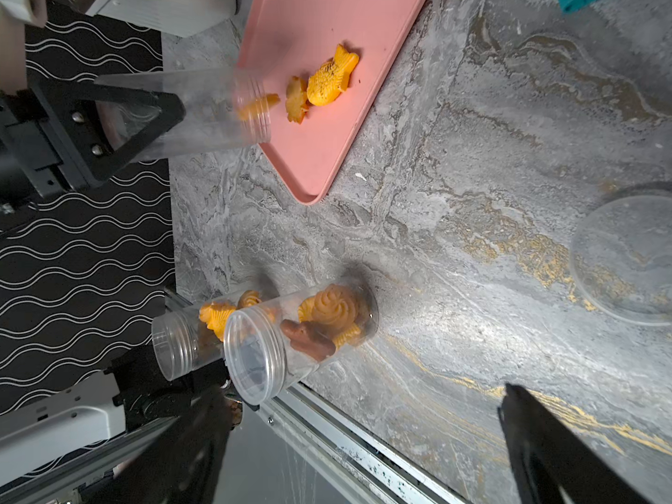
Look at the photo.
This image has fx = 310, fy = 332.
[request] In which lateral direction, left or right, does the jar at (296, 332) sit relative to the gripper?
[reply] Left.
[request] How far ahead, along the approach direction, is the jar at (296, 332) from the gripper fingers? Report lengths in millimetres. A rough figure will do.
[reply] Roughly 118 mm.
[request] Which direction, left or right, aligns the end effector with the pink tray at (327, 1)?
[reply] Left.
[request] So how far away from us is the pink tray in this picture? Report lengths in millimetres. A rough figure will do.
[reply] Roughly 299 mm.
